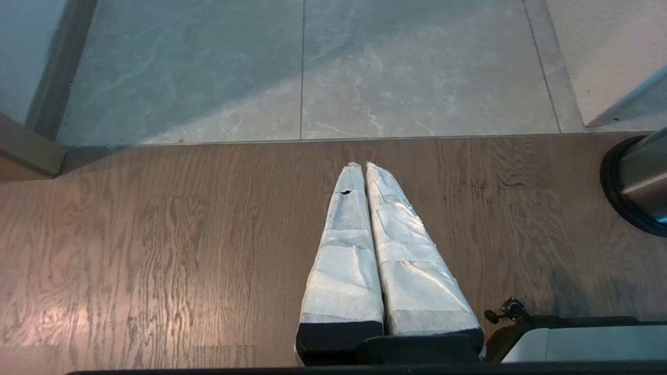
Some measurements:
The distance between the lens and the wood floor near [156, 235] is 722 mm.
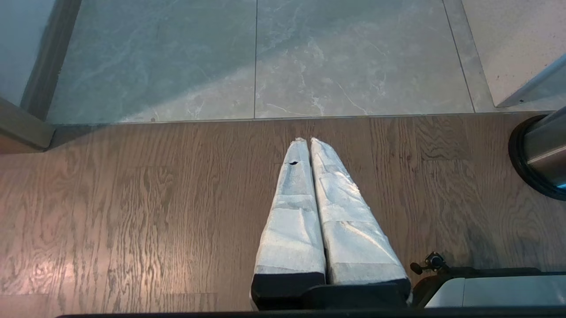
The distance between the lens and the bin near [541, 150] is 668 mm.
